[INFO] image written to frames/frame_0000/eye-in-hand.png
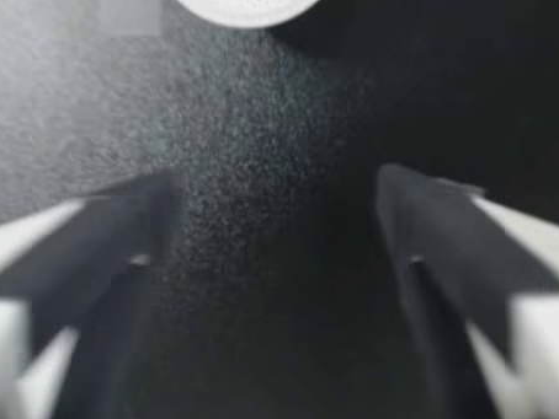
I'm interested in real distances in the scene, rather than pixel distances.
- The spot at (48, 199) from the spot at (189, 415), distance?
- approx. 7.8 cm
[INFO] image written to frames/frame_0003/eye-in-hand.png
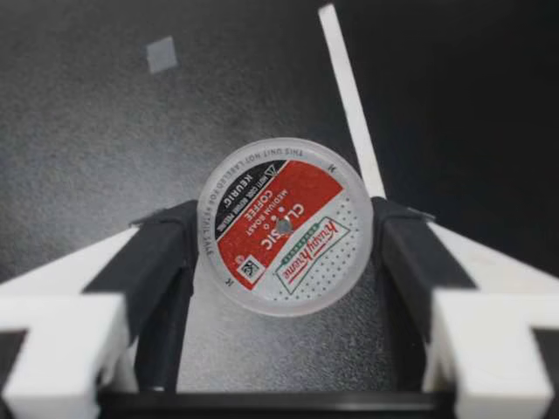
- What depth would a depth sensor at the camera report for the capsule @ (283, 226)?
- approx. 11.7 cm
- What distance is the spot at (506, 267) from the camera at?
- approx. 7.8 cm
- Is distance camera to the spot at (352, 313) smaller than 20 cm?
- nope
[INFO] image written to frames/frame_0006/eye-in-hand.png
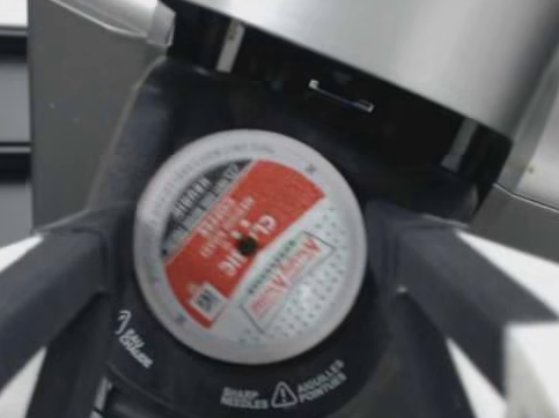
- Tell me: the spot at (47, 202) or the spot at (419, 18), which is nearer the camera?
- the spot at (419, 18)
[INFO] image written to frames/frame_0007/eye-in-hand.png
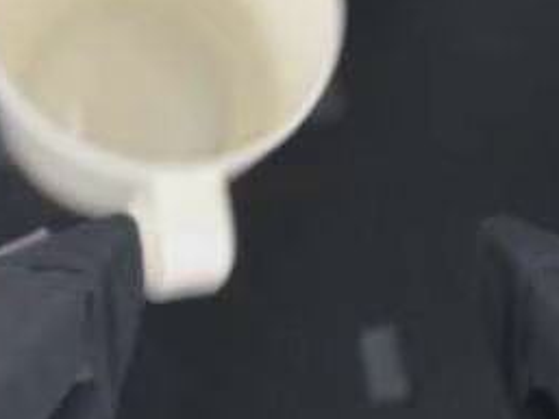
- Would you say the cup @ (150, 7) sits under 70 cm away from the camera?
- yep
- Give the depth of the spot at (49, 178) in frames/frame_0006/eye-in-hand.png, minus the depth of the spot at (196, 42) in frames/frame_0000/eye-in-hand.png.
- 7.9 cm
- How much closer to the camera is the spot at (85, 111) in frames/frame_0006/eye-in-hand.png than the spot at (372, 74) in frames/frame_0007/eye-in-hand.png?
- 11.4 cm
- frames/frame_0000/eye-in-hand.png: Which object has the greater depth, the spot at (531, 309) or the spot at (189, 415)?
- the spot at (189, 415)
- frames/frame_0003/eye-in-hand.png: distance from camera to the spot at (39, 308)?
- approx. 6.9 cm
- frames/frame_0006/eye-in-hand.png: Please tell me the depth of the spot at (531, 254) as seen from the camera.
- approx. 25.3 cm
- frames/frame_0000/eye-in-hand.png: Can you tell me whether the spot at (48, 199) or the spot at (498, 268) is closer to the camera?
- the spot at (498, 268)
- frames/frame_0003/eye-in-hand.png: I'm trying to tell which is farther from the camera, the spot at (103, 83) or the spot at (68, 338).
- the spot at (103, 83)
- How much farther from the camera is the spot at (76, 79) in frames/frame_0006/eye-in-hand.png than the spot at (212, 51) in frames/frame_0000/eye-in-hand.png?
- 3.9 cm
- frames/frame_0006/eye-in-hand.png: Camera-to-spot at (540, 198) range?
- approx. 23.9 cm
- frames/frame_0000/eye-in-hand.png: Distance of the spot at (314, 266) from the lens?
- approx. 23.0 cm
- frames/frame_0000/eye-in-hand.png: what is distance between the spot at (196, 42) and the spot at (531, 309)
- approx. 17.5 cm
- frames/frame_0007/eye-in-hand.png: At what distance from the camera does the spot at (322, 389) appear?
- approx. 36.6 cm
